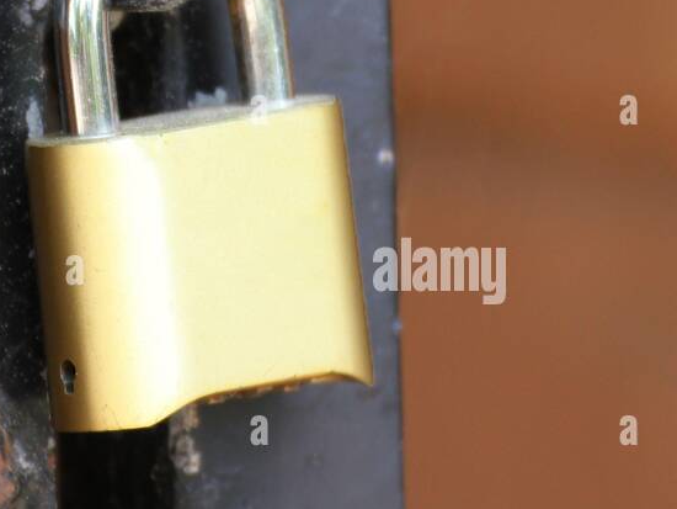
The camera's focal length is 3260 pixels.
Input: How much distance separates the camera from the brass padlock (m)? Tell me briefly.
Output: The depth of the brass padlock is 0.521 m.
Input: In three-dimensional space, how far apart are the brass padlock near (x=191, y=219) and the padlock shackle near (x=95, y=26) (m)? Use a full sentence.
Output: Measured point to point, the brass padlock near (x=191, y=219) and the padlock shackle near (x=95, y=26) are 0.035 m apart.
